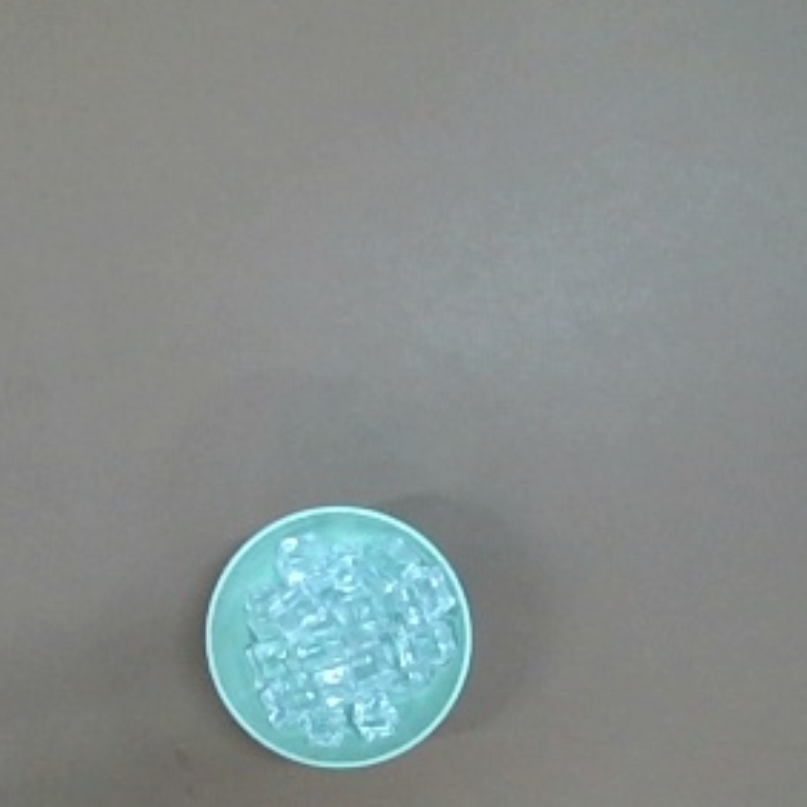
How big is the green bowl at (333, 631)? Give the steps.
Actual size ≈ 13.7 cm
Edge pixels: (204, 638), (470, 638)
Apparent size = 470 - 204 = 266 px
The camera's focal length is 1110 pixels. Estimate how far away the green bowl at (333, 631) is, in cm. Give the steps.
Depth = focal length × actual size / apparent size = 1110 × 13.7 / 266 = 57.2 cm
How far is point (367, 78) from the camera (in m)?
0.580
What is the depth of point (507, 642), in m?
0.611
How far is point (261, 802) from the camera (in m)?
0.626
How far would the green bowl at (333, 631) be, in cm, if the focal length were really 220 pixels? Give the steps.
Depth = focal length × actual size / apparent size = 220 × 13.7 / 266 = 11.3 cm
